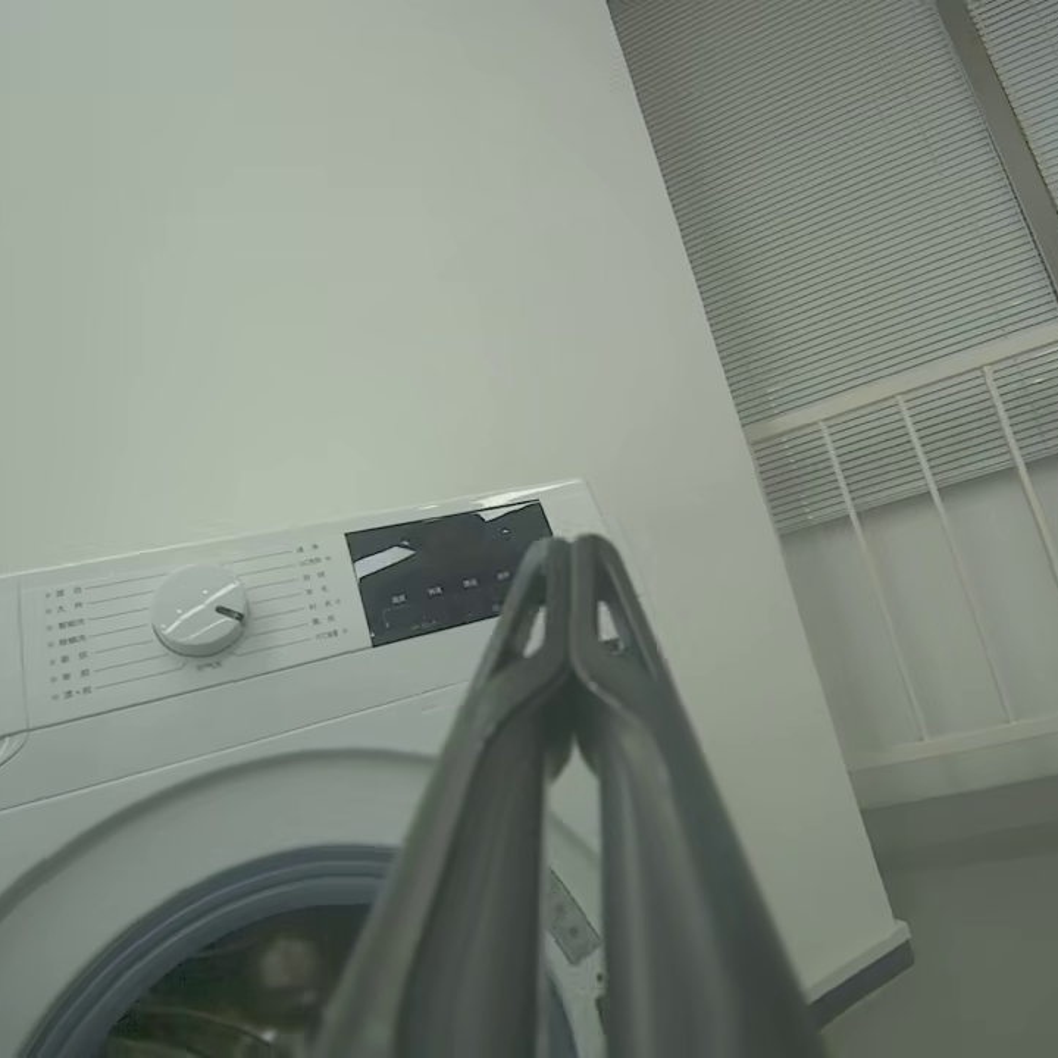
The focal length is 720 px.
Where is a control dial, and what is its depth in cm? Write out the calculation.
Pixel: (202, 607)
Edge pixels: (199, 566), (199, 656)
Size in pixels = 656 − 566 = 90 px
Physical size ≈ 5.7 cm
Distance from the camera = focal length × physical size / size in pixels = 720 × 5.7 / 90 = 45.6 cm
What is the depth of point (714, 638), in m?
1.265
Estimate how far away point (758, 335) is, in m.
2.142
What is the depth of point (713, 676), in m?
1.244
